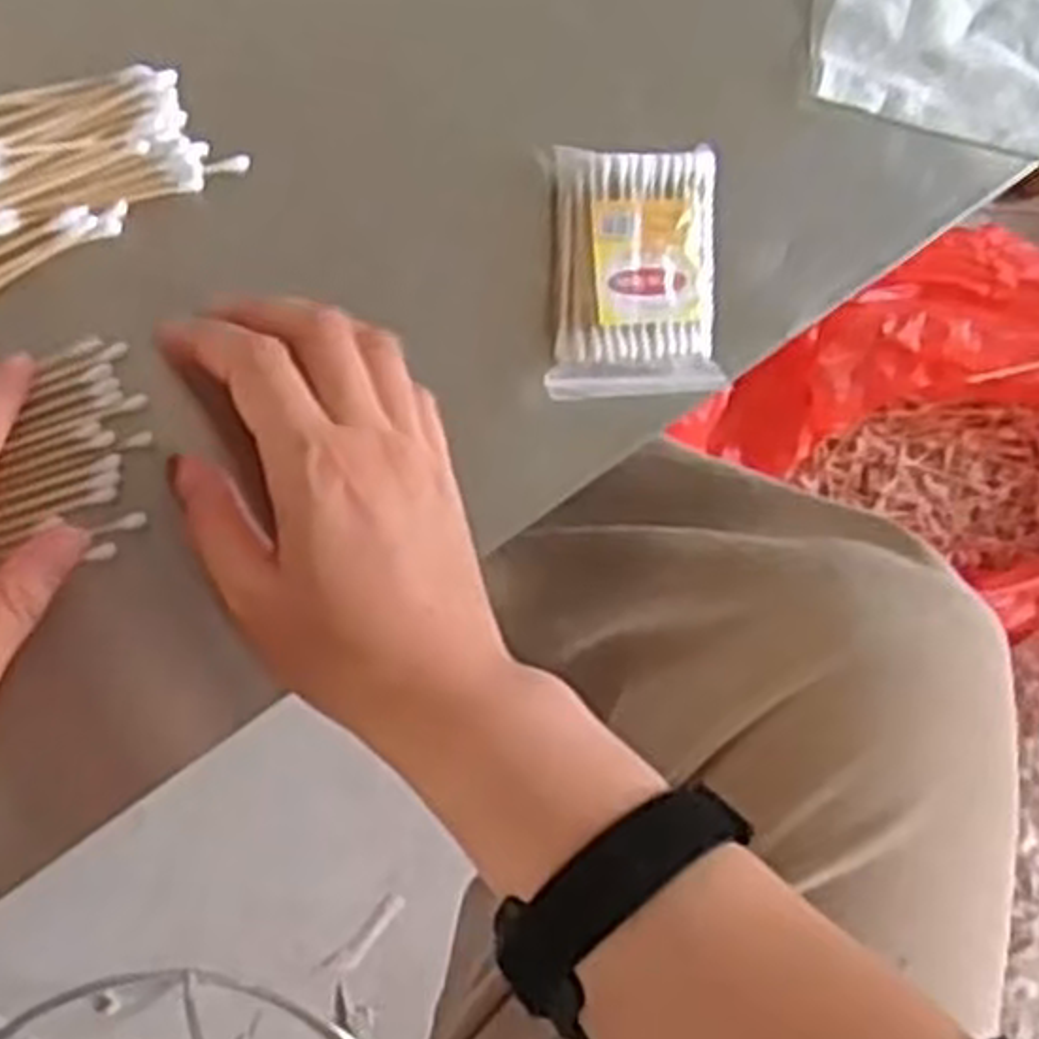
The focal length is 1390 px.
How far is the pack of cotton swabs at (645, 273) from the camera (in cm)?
49.9
